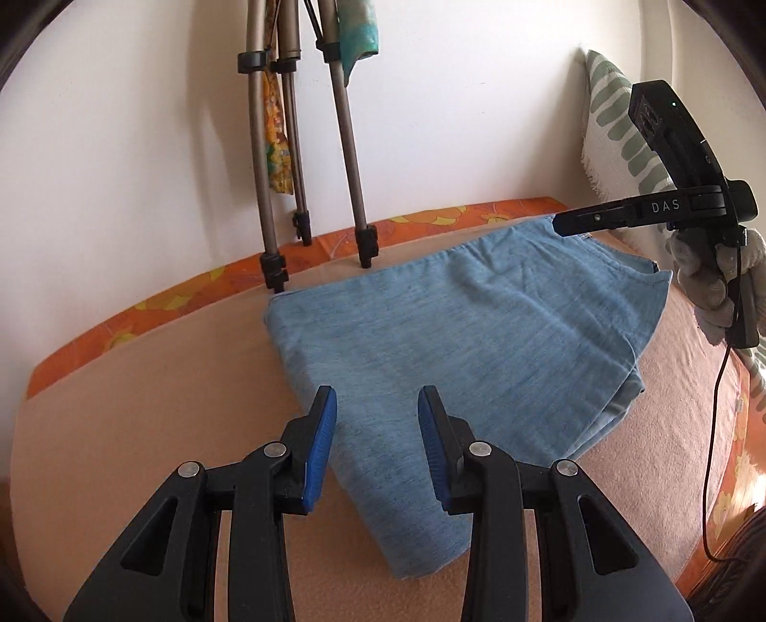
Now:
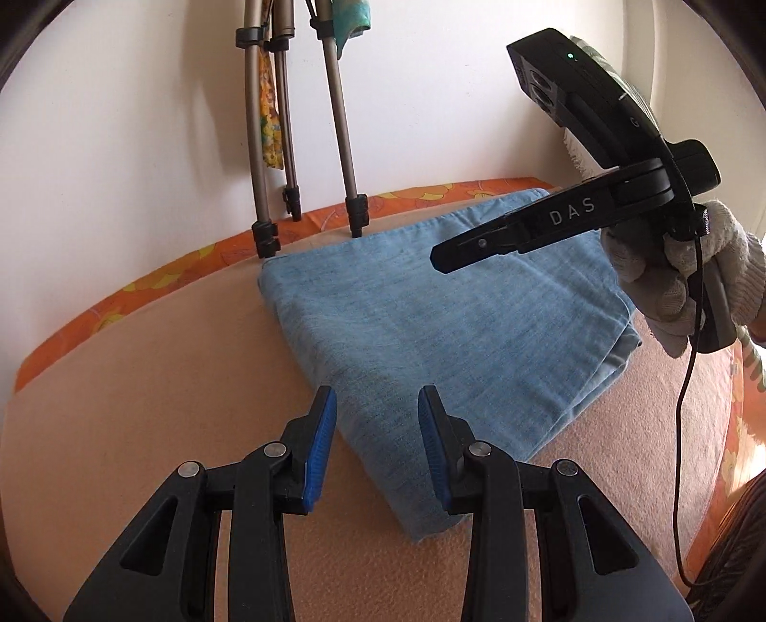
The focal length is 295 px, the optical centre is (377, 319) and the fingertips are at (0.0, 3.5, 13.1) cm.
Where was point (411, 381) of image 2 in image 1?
[405, 435]
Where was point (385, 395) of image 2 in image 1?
[379, 452]
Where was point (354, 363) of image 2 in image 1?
[352, 419]
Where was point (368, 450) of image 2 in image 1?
[360, 501]
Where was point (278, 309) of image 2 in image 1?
[282, 354]
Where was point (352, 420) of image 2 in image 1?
[346, 473]
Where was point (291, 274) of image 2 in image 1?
[297, 315]
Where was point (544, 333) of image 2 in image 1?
[546, 380]
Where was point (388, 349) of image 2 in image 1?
[388, 398]
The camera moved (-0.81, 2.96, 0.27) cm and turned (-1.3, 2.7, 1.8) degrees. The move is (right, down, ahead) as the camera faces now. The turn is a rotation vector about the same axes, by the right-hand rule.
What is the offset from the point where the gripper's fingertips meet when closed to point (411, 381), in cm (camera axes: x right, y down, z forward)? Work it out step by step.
Same point in image 1: (405, 435)
Lens distortion: too large to triangulate
Depth ≈ 18.1 cm
Right of the camera = (x - centre x) · depth / focal length = (411 - 377) · 18.1 / 295 = 2.1 cm
Down from the camera = (y - centre y) · depth / focal length = (381 - 319) · 18.1 / 295 = 3.8 cm
From the fingertips = (right, down, depth) - fingertips = (2.1, 3.8, 18.1) - (0.0, 3.5, 13.1) = (2.1, 0.3, 5.0) cm
Between the fingers? no
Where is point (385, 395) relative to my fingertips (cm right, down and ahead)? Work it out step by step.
Same point in image 1: (379, 452)
Lens distortion: too large to triangulate
Depth ≈ 16.8 cm
Right of the camera = (x - centre x) · depth / focal length = (385 - 377) · 16.8 / 295 = 0.5 cm
Down from the camera = (y - centre y) · depth / focal length = (395 - 319) · 16.8 / 295 = 4.3 cm
From the fingertips = (right, down, depth) - fingertips = (0.5, 4.3, 16.8) - (0.0, 3.5, 13.1) = (0.5, 0.8, 3.7) cm
Between the fingers? no
